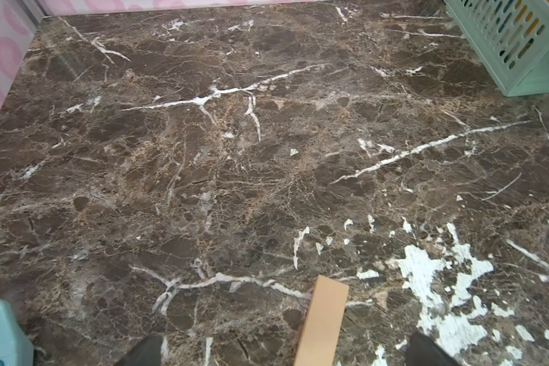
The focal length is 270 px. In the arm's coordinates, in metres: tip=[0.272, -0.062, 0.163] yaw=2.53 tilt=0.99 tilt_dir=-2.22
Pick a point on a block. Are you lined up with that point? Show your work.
Block: at (315, 354)
Going straight down, the gripper lands at: (274, 356)
Gap right in the image: about 0.032 m
Gap up in the image: about 0.001 m
Image right, in the arm's axes = (cos(yaw), sin(yaw)) = (cos(2.53), sin(2.53)) = (-0.819, 0.574)
Image up, in the arm's axes = (-sin(yaw), cos(yaw)) = (-0.574, -0.819)
Move = gap right * image right + gap up * image up = 0.032 * (-0.819, 0.574) + 0.001 * (-0.574, -0.819) = (-0.027, 0.018) m
Goal = tip + move = (0.272, -0.062) + (-0.027, 0.018) = (0.245, -0.044) m
Distance to move = sqrt((-0.027)^2 + 0.018^2) = 0.032 m
Lined up (within 0.02 m)? 0.032 >= 0.02, so no
